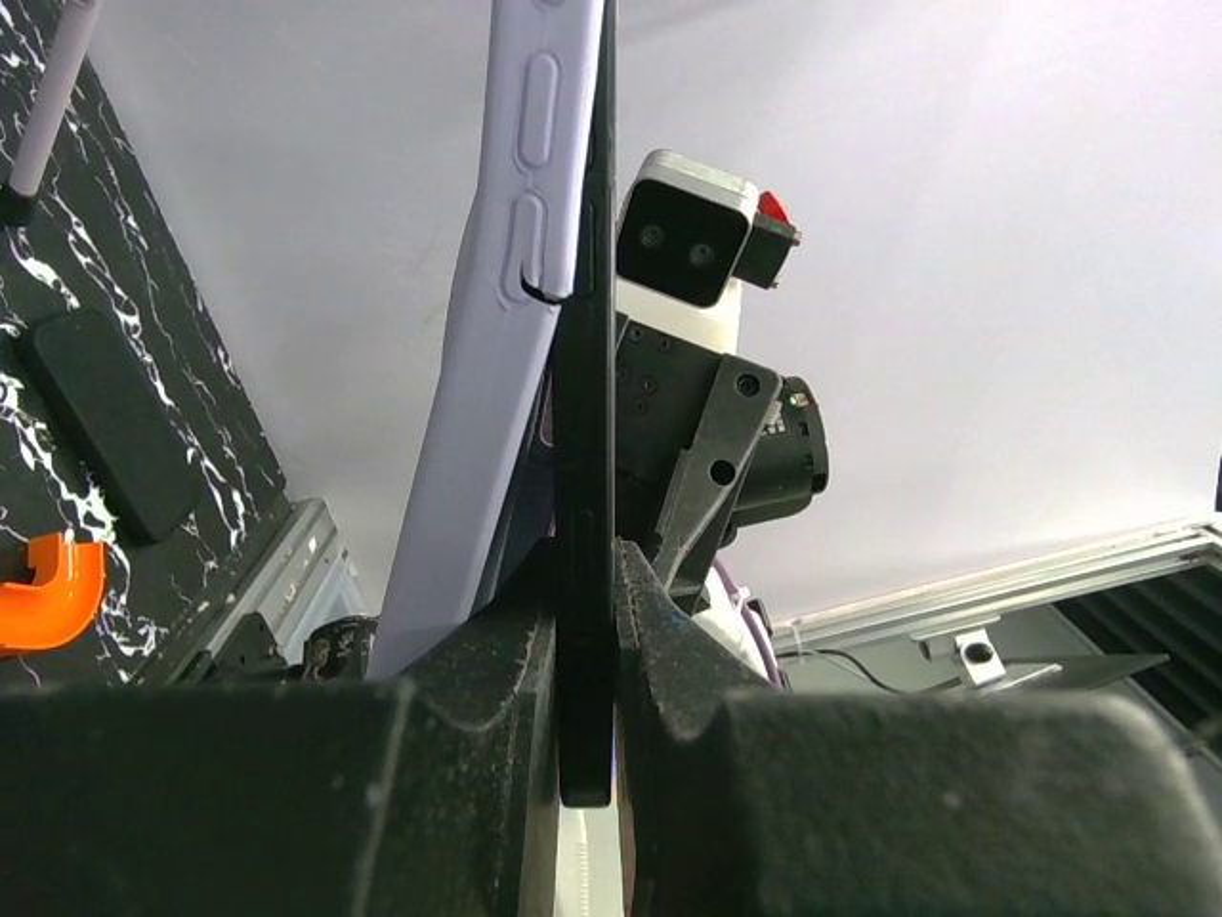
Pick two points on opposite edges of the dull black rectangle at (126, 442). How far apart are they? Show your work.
True size ≈ 15.1 cm
Opposite edges: (52, 318), (176, 526)
Apparent size = √((176 − 52)² + (526 − 318)²) = 242 px
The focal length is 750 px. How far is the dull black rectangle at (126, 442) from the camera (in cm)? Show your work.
Distance = focal length × true size / apparent size = 750 × 15.1 / 242 = 46.8 cm
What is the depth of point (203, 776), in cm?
3.1
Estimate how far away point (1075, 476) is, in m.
0.78
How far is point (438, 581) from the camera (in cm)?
9.8
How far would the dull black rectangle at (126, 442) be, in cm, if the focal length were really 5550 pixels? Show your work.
Distance = focal length × true size / apparent size = 5550 × 15.1 / 242 = 346.3 cm
